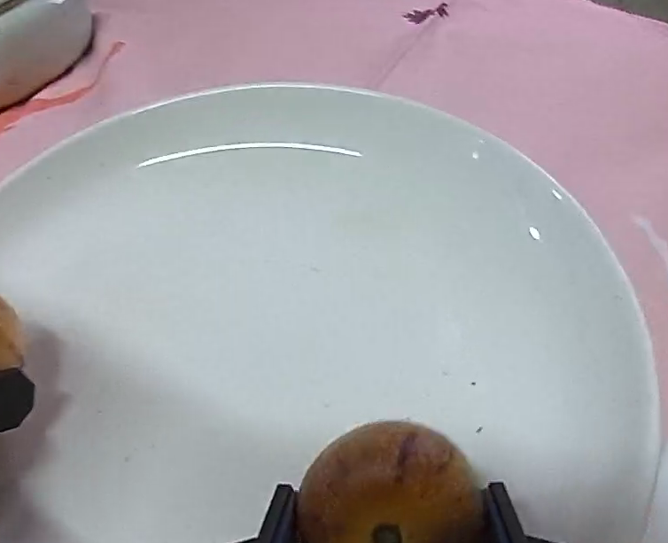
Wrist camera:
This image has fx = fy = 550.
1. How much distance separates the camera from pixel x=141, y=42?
0.347 m
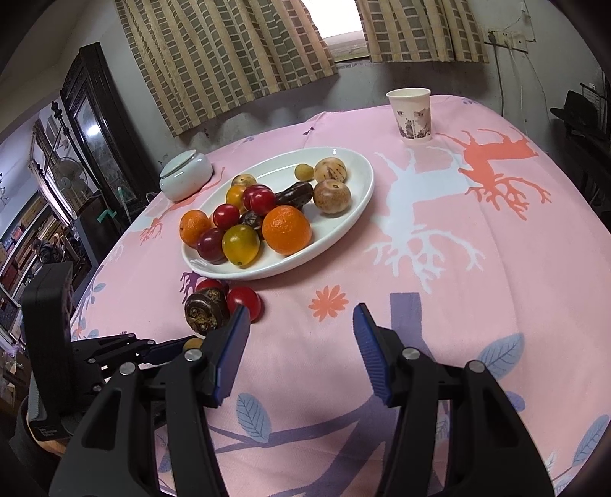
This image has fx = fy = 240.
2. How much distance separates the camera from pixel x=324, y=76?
0.752 m
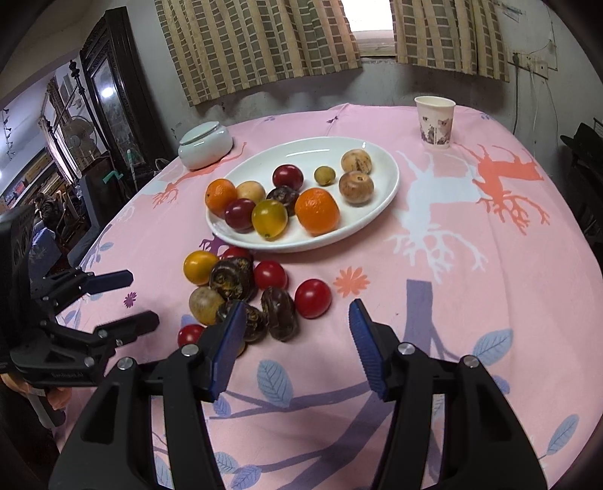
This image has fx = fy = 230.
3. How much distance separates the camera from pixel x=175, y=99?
1.088 m
